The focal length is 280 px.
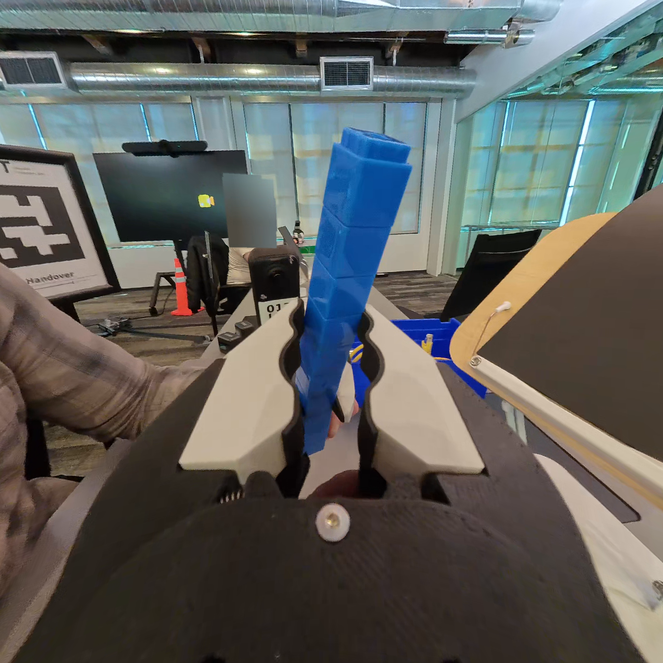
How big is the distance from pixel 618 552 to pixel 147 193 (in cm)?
430.3

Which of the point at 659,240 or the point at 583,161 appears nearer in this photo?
the point at 659,240

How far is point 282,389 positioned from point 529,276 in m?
0.370

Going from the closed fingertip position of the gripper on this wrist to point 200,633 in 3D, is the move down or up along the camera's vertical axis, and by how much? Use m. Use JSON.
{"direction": "down", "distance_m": 0.056}

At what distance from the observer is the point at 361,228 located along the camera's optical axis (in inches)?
3.73

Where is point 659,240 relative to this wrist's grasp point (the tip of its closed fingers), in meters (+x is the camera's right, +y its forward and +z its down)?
(0.307, 0.108, -0.071)

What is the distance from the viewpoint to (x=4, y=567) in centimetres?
25.8

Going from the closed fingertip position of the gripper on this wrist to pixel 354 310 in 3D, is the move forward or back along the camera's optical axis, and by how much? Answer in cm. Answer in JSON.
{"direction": "back", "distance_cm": 3.4}

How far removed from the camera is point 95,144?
4.189 m

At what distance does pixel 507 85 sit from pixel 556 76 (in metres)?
0.803

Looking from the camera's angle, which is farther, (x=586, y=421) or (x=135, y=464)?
(x=586, y=421)

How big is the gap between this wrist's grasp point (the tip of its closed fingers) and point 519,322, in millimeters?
260

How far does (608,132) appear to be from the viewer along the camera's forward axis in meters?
4.522

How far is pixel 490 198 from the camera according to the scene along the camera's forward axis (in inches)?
191.41

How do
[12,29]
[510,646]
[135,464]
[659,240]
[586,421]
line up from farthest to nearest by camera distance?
[12,29] → [659,240] → [586,421] → [135,464] → [510,646]

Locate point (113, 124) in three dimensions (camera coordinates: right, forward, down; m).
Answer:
(-3.237, 4.135, -3.083)

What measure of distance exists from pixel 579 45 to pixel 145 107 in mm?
5289

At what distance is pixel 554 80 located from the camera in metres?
3.605

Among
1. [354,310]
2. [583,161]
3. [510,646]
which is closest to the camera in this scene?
[510,646]

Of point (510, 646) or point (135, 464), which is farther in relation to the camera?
point (135, 464)

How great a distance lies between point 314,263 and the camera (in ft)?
0.385

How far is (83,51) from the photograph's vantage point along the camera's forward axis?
3.497 meters

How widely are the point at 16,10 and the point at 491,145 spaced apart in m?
5.688

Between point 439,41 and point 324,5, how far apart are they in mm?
1757

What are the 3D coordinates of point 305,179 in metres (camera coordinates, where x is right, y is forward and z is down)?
(-0.446, 4.757, -2.607)

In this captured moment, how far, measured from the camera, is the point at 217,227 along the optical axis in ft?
11.505

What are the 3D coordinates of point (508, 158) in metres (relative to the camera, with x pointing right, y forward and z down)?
(2.960, 4.661, -2.896)
